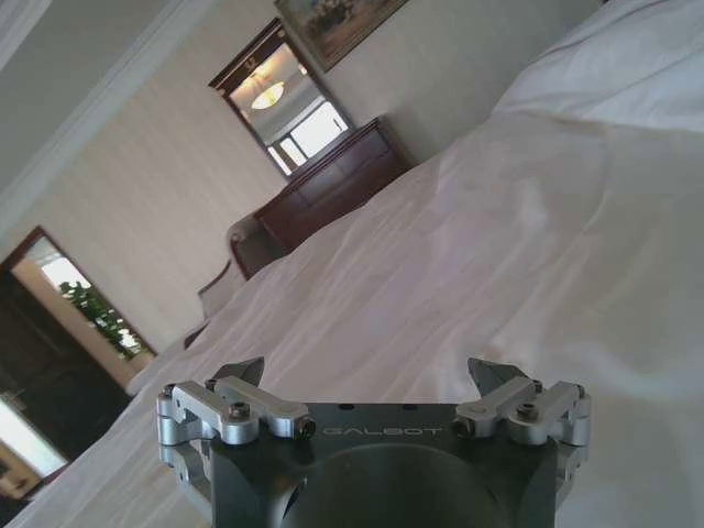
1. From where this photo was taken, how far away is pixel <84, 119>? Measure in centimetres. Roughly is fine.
355 centimetres
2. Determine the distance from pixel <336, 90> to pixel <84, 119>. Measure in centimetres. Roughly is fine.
213 centimetres
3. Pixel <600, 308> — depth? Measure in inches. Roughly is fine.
10 inches
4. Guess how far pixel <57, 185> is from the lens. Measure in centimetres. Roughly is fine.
391 centimetres
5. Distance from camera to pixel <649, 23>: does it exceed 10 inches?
yes
